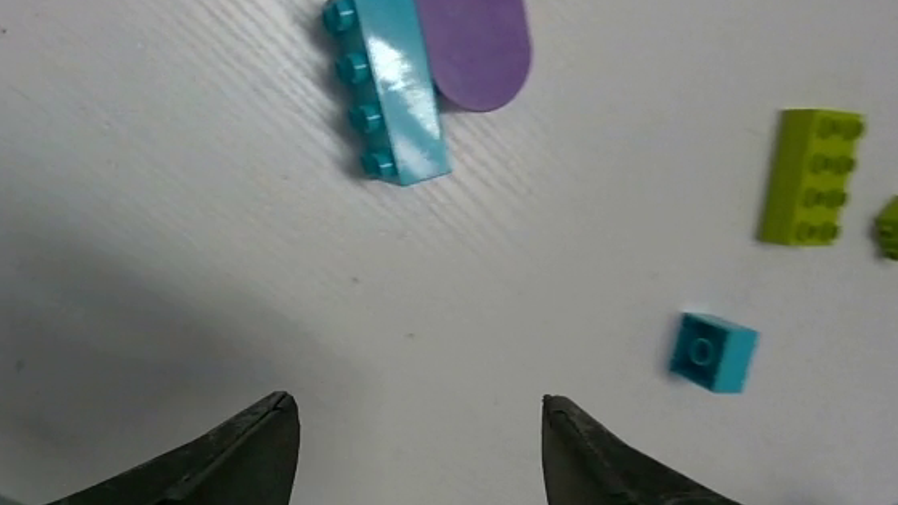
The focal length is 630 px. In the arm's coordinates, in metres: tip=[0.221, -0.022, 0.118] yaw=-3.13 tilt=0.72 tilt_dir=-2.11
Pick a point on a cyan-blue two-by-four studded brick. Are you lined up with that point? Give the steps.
Cyan-blue two-by-four studded brick: pixel (372, 20)
Where the gripper would land if lowered straight down: (313, 307)
Gap right in the image ≈ 0.017 m
Gap up in the image ≈ 0.098 m
Image right, in the arm's axes = (cos(yaw), sin(yaw)) = (cos(-3.13), sin(-3.13)) = (-1.000, -0.012)
Image up, in the arm's axes = (-sin(yaw), cos(yaw)) = (0.012, -1.000)
Move = gap right * image right + gap up * image up = 0.017 * (-1.000, -0.012) + 0.098 * (0.012, -1.000) = (-0.016, -0.098) m
Goal = tip + move = (0.221, -0.022) + (-0.016, -0.098) = (0.205, -0.120) m
Length of the move = sqrt((-0.016)^2 + (-0.098)^2) = 0.099 m
Lined up (within 0.02 m)? 0.099 >= 0.02, so no
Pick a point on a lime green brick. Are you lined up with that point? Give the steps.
Lime green brick: pixel (813, 156)
Where the gripper would land if lowered straight down: (313, 307)
Gap right in the image ≈ 0.233 m
Gap up in the image ≈ 0.055 m
Image right, in the arm's axes = (cos(yaw), sin(yaw)) = (cos(-3.13), sin(-3.13)) = (-1.000, -0.012)
Image up, in the arm's axes = (-sin(yaw), cos(yaw)) = (0.012, -1.000)
Move = gap right * image right + gap up * image up = 0.233 * (-1.000, -0.012) + 0.055 * (0.012, -1.000) = (-0.232, -0.058) m
Goal = tip + move = (0.221, -0.022) + (-0.232, -0.058) = (-0.011, -0.080) m
Length of the move = sqrt((-0.232)^2 + (-0.058)^2) = 0.239 m
Lined up (within 0.02 m)? 0.239 >= 0.02, so no
